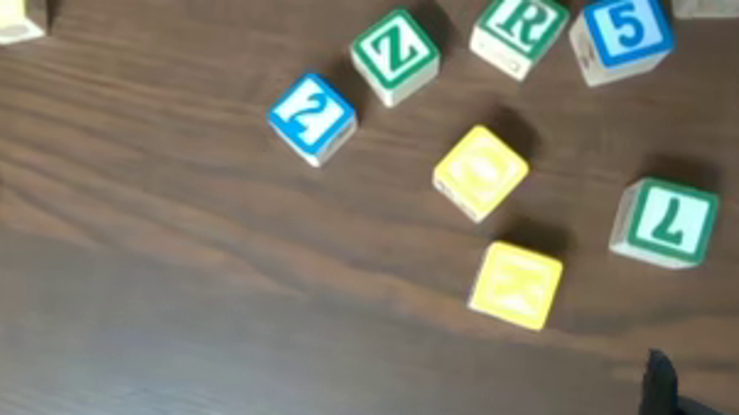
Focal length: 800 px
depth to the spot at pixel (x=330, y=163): 39.7 centimeters
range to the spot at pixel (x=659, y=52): 36.7 centimeters
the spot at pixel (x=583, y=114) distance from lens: 39.6 centimeters
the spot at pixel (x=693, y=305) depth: 38.4 centimeters
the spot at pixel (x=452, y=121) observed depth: 39.8 centimeters
